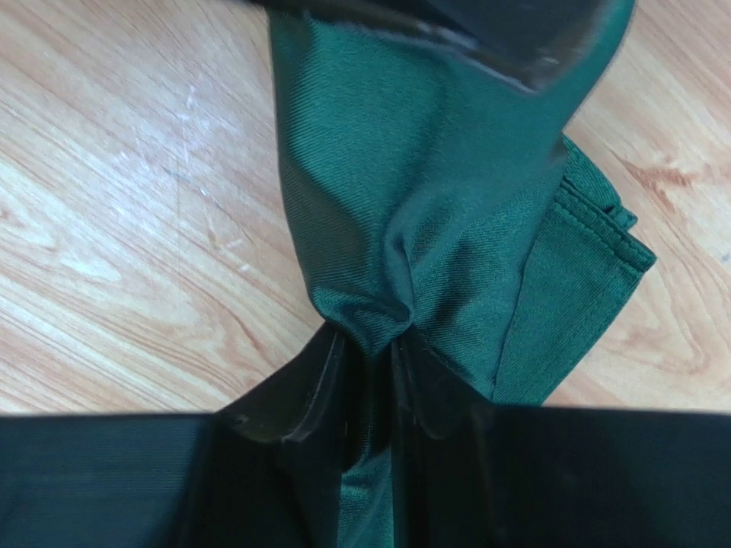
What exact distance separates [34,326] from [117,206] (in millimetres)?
46

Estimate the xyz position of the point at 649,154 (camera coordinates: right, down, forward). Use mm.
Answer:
(88, -37, 150)

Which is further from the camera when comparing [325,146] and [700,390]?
[700,390]

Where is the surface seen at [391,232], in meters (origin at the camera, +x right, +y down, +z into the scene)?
(0.007, -0.011, 0.130)

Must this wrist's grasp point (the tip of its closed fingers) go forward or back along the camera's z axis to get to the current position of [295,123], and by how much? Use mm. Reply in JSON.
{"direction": "back", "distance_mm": 24}

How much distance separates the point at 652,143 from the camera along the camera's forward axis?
149 millimetres

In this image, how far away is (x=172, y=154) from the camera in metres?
0.14

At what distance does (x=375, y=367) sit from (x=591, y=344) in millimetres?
82

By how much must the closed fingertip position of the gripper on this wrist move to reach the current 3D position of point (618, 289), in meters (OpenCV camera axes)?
(0.082, -0.012, 0.009)

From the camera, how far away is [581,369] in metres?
0.17

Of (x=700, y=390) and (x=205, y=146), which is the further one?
(x=700, y=390)

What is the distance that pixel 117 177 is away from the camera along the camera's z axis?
0.457 ft

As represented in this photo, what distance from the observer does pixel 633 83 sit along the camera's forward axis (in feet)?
0.47

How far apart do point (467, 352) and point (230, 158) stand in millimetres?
92

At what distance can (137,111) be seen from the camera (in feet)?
0.44

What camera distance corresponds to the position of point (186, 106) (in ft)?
0.45

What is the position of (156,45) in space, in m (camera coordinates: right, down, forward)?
(-0.056, -0.062, 0.131)

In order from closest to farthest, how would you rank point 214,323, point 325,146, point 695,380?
point 325,146
point 214,323
point 695,380

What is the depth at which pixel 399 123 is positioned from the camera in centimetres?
12.6

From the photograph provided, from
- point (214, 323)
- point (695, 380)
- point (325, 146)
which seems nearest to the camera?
point (325, 146)

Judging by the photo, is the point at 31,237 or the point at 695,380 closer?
the point at 31,237

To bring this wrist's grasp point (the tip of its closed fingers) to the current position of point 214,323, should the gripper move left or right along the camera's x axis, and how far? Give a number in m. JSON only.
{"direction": "left", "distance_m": 0.047}

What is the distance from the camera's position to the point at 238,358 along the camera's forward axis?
156 millimetres

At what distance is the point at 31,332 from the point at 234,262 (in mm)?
66

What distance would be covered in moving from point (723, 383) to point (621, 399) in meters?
0.04

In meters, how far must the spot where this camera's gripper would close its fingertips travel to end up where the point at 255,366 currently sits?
0.04

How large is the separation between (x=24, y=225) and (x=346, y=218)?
0.09 metres
